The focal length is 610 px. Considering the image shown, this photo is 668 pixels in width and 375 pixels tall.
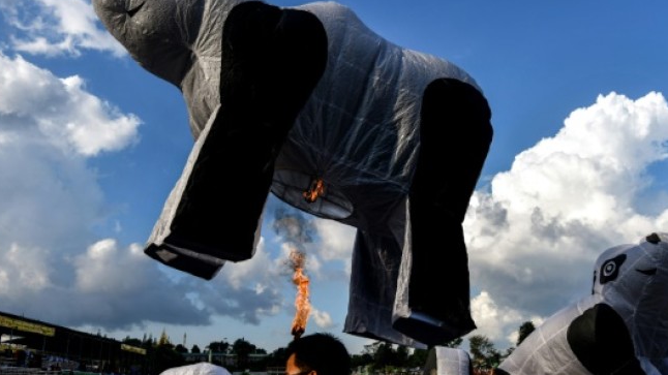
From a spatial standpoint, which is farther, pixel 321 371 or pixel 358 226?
pixel 358 226

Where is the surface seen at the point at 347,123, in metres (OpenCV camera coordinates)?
(0.16, -0.77, 7.41)

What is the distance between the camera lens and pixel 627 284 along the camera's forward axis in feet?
32.4

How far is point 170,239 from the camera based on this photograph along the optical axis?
6301 mm

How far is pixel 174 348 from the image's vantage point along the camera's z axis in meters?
76.0

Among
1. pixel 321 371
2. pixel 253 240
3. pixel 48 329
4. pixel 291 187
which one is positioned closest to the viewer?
pixel 321 371

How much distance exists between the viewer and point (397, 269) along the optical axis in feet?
29.5

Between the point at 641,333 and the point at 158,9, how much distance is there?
8528 millimetres

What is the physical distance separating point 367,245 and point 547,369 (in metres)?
3.82

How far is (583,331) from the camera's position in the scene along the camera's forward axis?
31.0 feet

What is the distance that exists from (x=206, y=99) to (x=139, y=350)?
61.5m

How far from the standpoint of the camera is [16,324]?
38.6m

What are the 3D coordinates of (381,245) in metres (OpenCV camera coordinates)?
(0.69, 0.86, 9.02)

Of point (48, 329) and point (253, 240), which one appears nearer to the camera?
point (253, 240)

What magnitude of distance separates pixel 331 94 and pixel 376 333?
3681 millimetres

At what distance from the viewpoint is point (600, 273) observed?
10460 mm

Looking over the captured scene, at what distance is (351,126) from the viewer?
7.42 m

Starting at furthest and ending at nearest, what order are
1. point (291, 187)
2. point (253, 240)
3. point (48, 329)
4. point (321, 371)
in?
1. point (48, 329)
2. point (291, 187)
3. point (253, 240)
4. point (321, 371)

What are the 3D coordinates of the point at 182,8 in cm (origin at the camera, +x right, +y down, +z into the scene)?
(-178, -209, 713)

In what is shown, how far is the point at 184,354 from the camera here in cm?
7298

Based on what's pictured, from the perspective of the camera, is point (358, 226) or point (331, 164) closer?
point (331, 164)

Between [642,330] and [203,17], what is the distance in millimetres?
8070

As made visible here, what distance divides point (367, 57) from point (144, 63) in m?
2.75
